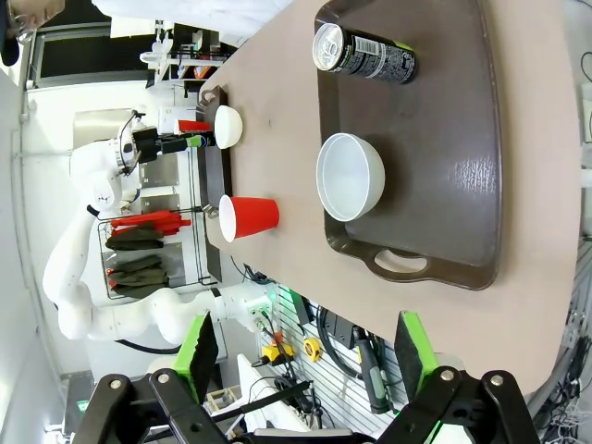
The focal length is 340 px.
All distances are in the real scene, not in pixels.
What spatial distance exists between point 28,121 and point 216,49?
2.78 meters

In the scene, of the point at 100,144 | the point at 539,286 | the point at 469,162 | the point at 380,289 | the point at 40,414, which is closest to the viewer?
the point at 539,286

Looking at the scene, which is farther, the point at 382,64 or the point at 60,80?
the point at 60,80

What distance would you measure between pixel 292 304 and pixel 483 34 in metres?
0.90

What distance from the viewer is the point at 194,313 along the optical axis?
101.0cm

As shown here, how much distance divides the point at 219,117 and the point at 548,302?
0.83 metres

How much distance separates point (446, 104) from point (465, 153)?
0.06 metres

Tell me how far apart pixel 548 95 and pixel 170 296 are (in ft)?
3.54

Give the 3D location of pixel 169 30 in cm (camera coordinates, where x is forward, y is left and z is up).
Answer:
(264.0, 120.8, 188.2)

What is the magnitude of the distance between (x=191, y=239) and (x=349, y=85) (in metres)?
4.17

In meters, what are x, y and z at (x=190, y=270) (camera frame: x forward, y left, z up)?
(4.360, 1.444, -0.564)

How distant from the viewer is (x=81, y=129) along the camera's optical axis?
3.62 meters

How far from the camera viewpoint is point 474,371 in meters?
0.33

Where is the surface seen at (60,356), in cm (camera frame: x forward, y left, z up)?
(373.8, 341.5, -184.6)

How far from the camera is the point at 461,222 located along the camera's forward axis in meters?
0.34

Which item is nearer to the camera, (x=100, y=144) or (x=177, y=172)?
(x=100, y=144)

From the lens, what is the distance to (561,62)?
20.4 centimetres

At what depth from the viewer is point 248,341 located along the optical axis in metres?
3.35

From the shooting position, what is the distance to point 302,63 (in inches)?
22.02

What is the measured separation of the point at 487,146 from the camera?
294 millimetres

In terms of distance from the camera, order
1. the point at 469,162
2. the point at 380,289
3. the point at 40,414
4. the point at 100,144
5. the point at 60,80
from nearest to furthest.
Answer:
the point at 469,162 < the point at 380,289 < the point at 100,144 < the point at 40,414 < the point at 60,80

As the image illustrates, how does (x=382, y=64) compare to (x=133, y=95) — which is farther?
(x=133, y=95)

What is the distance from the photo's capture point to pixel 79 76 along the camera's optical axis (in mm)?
3513
